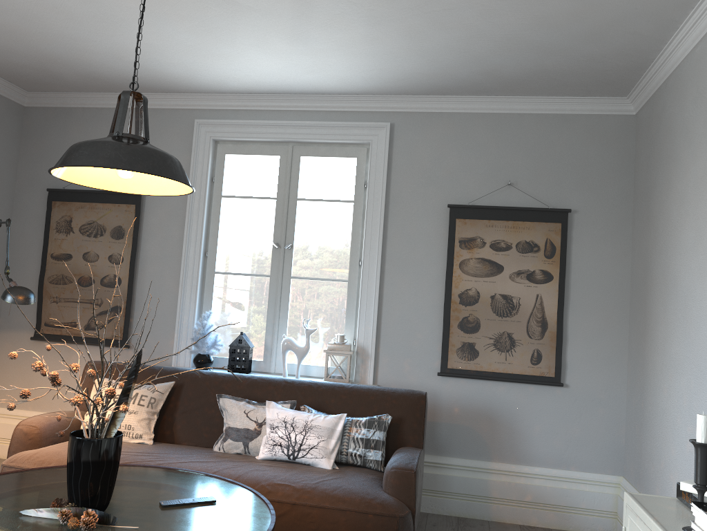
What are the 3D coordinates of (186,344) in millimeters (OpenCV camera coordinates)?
(-1183, 589, 4342)

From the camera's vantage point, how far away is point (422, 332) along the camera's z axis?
13.4 feet

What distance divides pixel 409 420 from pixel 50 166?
332cm

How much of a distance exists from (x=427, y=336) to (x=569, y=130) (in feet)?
5.41

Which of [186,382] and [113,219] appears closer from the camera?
[186,382]

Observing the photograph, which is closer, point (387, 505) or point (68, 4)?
point (387, 505)

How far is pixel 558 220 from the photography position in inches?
156

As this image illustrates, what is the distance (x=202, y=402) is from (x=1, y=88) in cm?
281

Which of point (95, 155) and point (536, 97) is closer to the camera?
point (95, 155)

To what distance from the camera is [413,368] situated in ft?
13.4

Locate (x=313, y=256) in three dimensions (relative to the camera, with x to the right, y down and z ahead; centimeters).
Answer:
(-28, -3, 431)

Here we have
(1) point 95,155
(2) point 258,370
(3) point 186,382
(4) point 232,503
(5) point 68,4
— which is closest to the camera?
(1) point 95,155

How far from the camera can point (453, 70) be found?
3699 mm

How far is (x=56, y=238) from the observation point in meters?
4.56

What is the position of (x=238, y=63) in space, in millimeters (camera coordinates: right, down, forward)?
(-716, -1234, 3816)

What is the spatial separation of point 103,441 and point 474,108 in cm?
311

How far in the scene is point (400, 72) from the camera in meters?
3.78

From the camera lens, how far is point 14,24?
3.49 meters

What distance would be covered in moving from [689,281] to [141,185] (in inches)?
98.8

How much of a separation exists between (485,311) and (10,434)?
3535mm

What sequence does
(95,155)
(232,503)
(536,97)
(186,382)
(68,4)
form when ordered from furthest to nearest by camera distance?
(536,97) > (186,382) > (68,4) > (232,503) > (95,155)

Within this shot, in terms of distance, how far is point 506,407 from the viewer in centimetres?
395

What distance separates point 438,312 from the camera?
4.08 m
